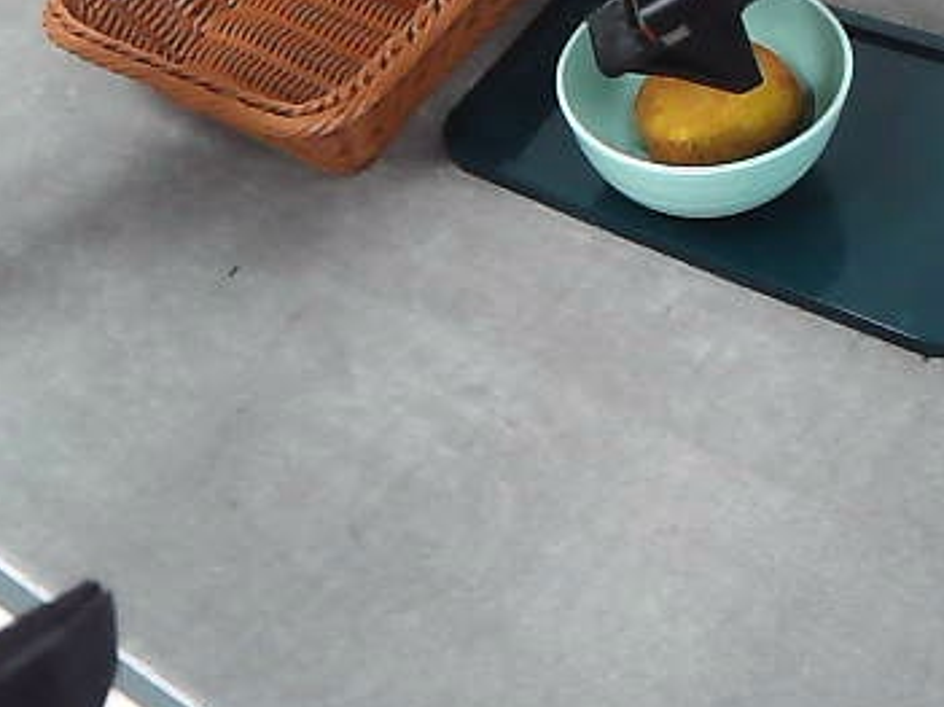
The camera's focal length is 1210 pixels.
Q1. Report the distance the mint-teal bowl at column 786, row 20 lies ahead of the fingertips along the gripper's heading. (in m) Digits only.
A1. 0.422

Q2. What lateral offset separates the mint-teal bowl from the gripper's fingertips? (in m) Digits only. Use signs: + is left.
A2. -0.096

